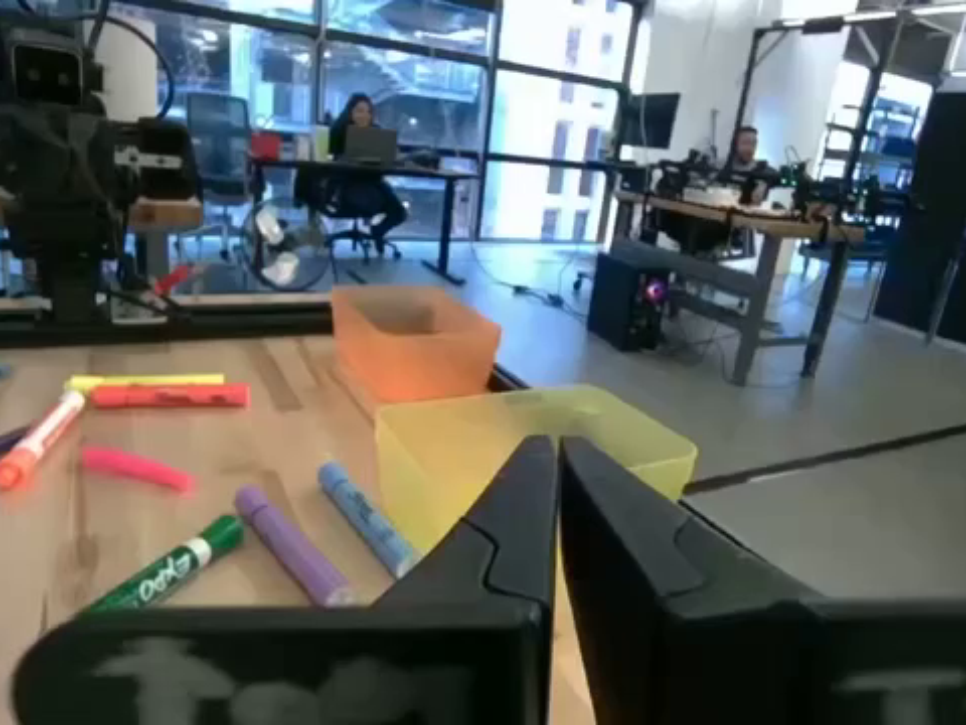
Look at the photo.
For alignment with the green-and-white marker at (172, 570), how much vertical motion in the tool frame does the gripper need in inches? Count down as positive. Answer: 6.5
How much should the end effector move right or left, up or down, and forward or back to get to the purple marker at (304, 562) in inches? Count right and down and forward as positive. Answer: -4.7, 6.8, 7.7
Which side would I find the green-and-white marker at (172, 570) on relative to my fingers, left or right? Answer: left
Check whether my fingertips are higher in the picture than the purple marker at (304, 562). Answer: yes
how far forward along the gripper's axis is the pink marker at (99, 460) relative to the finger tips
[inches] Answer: 11.5
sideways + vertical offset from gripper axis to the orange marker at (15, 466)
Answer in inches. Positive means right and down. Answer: -12.5, 6.0
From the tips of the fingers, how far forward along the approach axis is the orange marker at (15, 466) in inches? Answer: 10.2
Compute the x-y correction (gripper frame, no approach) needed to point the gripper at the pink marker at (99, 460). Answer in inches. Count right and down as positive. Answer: -11.2, 6.5
